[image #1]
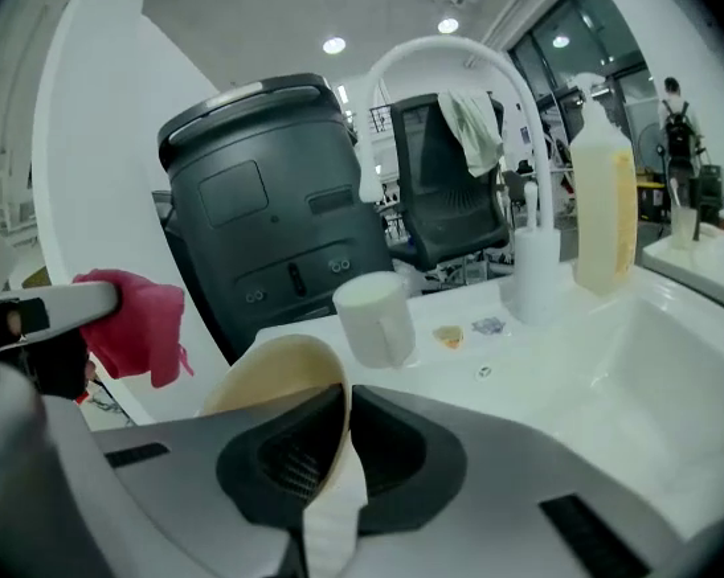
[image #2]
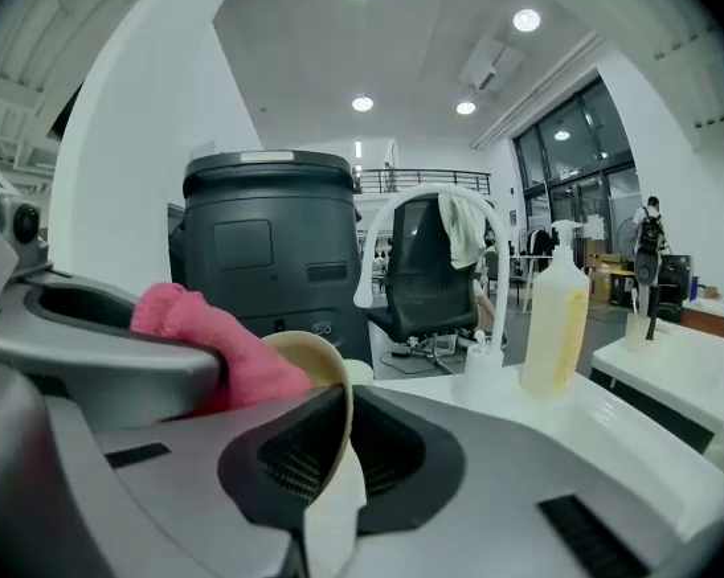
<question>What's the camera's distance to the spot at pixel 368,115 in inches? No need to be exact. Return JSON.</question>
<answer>{"result_in": 181}</answer>
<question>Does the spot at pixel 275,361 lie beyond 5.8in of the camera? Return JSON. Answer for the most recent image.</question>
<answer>{"result": false}</answer>
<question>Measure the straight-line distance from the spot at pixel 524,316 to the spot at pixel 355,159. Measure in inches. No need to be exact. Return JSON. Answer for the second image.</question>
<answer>{"result_in": 233}</answer>
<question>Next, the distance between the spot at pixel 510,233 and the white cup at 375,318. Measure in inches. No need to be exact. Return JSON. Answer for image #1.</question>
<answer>{"result_in": 37}</answer>
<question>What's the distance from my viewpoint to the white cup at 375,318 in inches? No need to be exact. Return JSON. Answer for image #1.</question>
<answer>{"result_in": 8}</answer>
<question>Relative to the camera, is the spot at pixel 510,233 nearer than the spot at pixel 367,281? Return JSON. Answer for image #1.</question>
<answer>{"result": false}</answer>
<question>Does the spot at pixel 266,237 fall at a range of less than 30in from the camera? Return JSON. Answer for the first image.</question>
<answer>{"result": true}</answer>
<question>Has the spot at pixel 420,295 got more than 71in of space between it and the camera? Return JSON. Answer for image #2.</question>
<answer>{"result": false}</answer>
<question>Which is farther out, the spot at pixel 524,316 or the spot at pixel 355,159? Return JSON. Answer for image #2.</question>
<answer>{"result": "spot at pixel 355,159"}</answer>
